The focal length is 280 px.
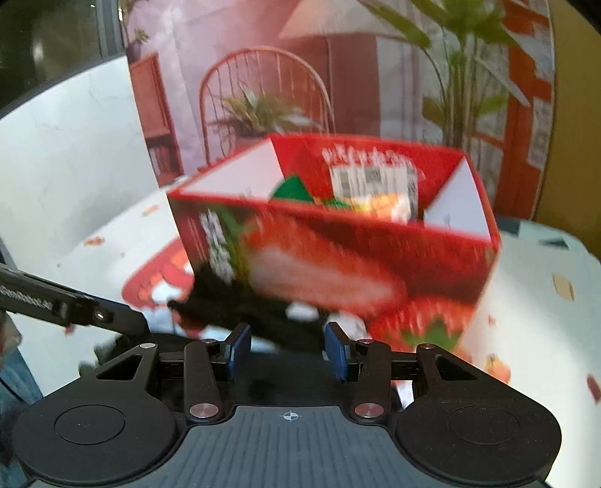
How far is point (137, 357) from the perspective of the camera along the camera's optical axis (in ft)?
0.25

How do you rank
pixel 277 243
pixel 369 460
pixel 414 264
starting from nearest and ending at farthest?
pixel 369 460 → pixel 414 264 → pixel 277 243

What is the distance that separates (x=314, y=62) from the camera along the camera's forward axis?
1.687ft

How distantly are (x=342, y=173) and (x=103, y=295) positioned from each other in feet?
1.33

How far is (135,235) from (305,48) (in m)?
0.55

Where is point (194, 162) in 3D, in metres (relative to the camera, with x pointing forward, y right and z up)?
(0.864, -0.314, 0.336)

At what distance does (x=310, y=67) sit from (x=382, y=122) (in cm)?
20.7

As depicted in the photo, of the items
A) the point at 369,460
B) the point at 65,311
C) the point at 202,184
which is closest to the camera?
the point at 369,460

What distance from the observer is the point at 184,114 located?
76.0 centimetres

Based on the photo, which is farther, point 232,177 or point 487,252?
point 232,177

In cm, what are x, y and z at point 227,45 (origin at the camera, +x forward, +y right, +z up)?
(56.1, -16.1, 56.6)

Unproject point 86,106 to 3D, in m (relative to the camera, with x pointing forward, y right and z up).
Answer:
(0.826, -0.860, 0.665)

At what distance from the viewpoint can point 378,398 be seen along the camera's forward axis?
0.06 m

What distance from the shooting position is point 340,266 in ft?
0.72

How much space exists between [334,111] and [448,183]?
36.1 cm

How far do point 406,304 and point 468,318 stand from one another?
5.5 centimetres

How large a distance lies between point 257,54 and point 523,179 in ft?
2.24

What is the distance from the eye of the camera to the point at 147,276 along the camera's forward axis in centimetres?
37.8

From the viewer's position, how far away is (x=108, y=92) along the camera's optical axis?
0.85 m

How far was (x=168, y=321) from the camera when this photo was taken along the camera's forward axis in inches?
10.58

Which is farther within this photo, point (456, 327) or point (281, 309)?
point (281, 309)

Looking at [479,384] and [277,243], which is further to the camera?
[277,243]

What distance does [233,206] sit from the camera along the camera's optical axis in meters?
0.24
